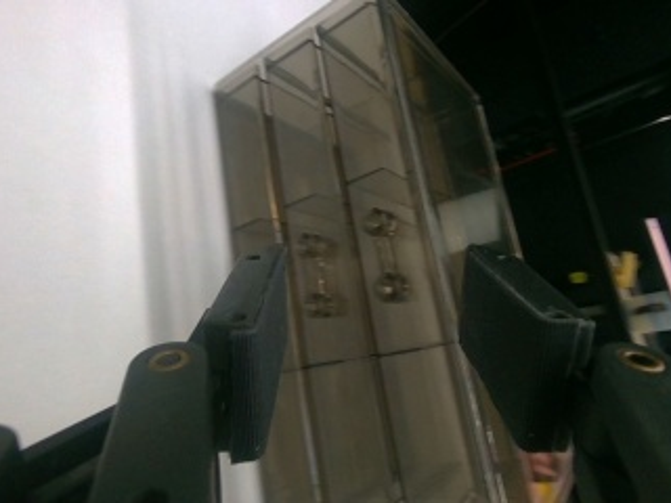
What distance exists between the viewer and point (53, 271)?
155mm

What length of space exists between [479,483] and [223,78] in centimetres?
22.0

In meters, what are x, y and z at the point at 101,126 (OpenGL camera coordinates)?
(-0.096, 0.051, -0.185)

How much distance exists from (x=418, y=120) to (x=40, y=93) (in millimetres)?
144

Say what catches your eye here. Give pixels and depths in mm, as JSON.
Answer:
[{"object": "drawer handle", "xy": [384, 252], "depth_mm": 178}]

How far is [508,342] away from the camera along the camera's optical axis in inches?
3.09

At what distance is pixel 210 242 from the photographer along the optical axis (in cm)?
21.7

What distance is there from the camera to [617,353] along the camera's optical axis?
67 mm

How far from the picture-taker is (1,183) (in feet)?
0.485

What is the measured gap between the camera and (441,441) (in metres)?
0.159

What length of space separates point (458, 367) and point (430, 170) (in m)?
0.076

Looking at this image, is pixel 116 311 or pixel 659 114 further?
pixel 659 114

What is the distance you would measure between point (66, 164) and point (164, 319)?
2.78 inches

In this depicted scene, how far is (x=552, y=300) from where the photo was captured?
75 mm

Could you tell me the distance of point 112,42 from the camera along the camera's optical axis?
20.0cm

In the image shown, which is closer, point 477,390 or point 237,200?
point 477,390

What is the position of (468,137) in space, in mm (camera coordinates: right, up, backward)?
(71, 61, -243)

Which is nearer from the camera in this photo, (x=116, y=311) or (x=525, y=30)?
(x=116, y=311)
